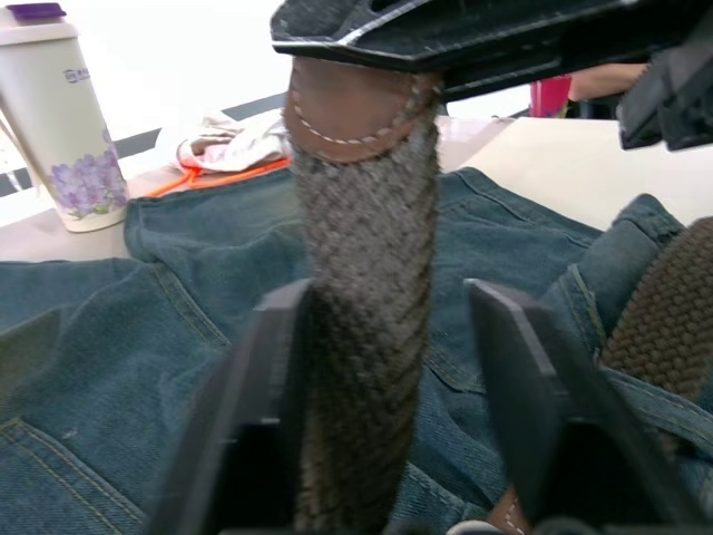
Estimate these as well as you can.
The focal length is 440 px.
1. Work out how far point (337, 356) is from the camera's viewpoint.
3.6 in.
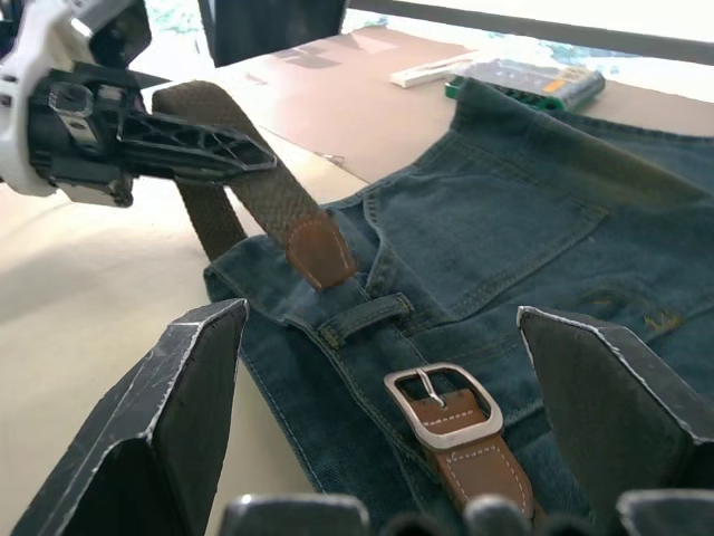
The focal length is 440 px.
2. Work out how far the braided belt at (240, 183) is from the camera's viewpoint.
8.7 in.
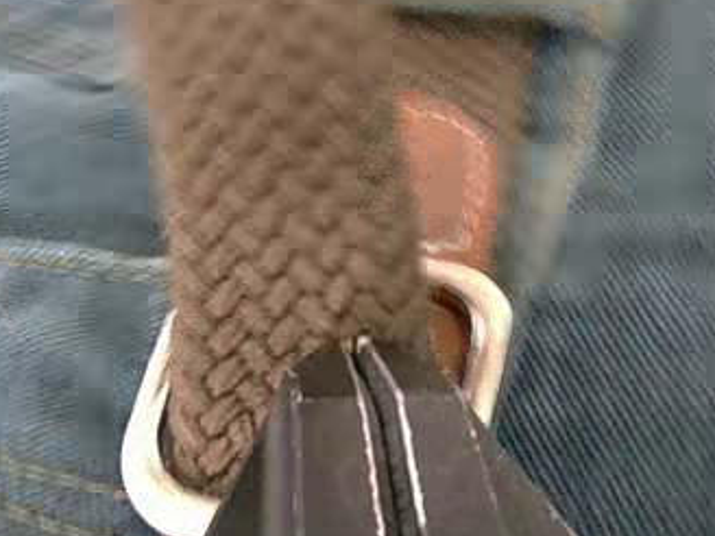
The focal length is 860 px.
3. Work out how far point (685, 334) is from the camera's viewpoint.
5.1 in.
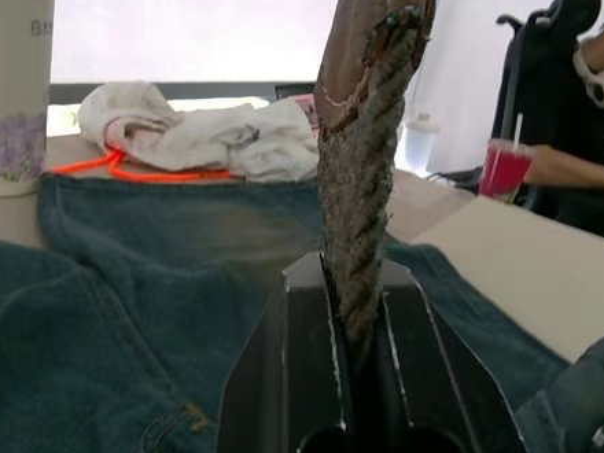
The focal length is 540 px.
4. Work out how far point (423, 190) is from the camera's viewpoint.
26.0 in.
